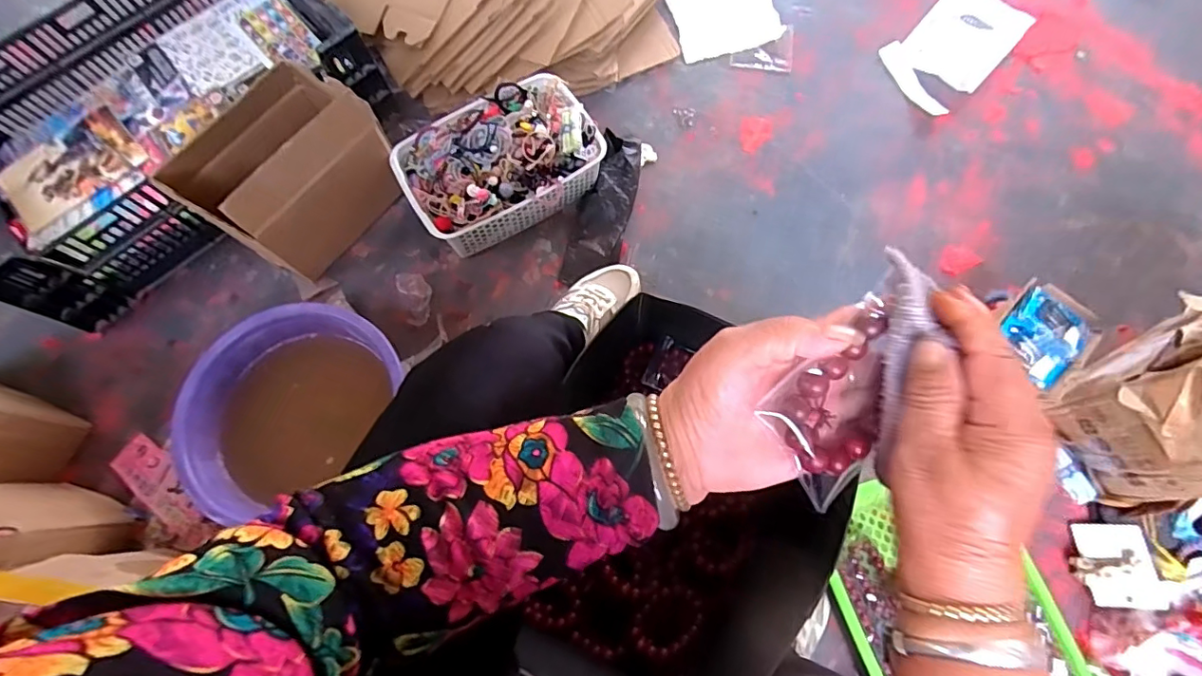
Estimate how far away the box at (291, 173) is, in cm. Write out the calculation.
Edges: (364, 100), (230, 236)
Real size ≈ 27.5 cm
Size in pixels = √((364 − 230)² + (236 − 100)²) = 191 px
Focal length ≈ 530 px
Depth = focal length × real size / size in pixels = 530 × 27.5 / 191 = 76.3 cm
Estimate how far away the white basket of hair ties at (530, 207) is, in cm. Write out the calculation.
Edges: (413, 210), (591, 118)
Real size ≈ 31.3 cm
Size in pixels = √((591 − 413)² + (210 − 118)²) = 200 px
Depth = focal length × real size / size in pixels = 530 × 31.3 / 200 = 82.9 cm
